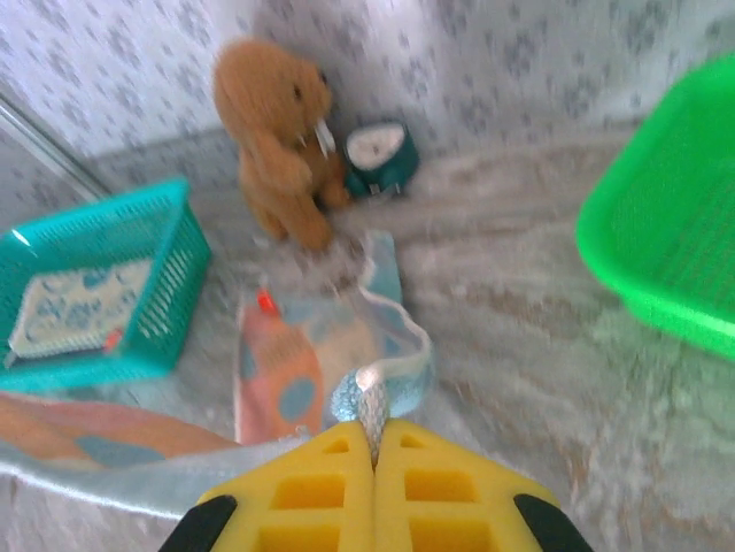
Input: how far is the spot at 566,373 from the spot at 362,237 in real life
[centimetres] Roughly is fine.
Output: 28
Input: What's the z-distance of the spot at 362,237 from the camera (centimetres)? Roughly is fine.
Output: 55
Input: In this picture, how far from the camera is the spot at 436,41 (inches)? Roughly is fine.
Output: 19
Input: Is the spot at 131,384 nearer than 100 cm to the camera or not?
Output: Yes.
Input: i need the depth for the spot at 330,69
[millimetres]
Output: 532
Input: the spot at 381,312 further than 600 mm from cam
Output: No.
